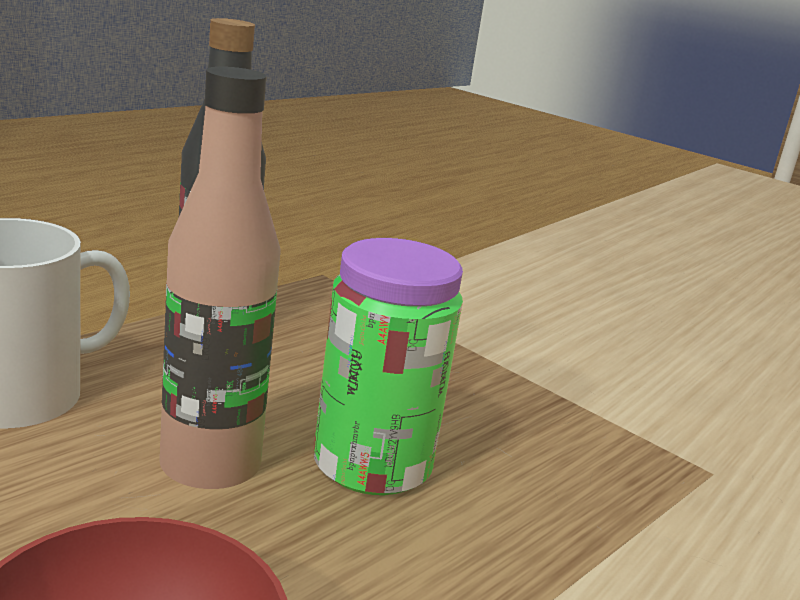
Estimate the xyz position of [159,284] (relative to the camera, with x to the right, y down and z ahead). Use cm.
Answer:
(-61.7, -4.0, 235.5)

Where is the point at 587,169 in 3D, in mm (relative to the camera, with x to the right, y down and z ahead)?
(848, -590, 4149)

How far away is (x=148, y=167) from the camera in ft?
10.708

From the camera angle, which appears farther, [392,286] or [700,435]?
[700,435]

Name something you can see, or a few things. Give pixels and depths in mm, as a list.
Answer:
- jar (387, 364): 501 mm
- mug (46, 319): 539 mm

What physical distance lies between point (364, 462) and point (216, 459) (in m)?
0.084

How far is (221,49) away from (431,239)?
7.743 feet

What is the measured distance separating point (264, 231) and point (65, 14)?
3539mm

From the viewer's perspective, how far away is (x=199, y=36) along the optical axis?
4123 millimetres

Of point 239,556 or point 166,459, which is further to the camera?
point 166,459

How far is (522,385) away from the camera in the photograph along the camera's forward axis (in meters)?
0.697

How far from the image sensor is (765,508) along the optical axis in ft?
1.927

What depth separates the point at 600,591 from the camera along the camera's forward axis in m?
0.491

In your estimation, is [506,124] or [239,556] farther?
[506,124]

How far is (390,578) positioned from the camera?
0.477 m

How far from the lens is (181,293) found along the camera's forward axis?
0.483 m

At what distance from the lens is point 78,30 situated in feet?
12.064

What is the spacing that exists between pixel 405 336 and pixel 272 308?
0.247ft
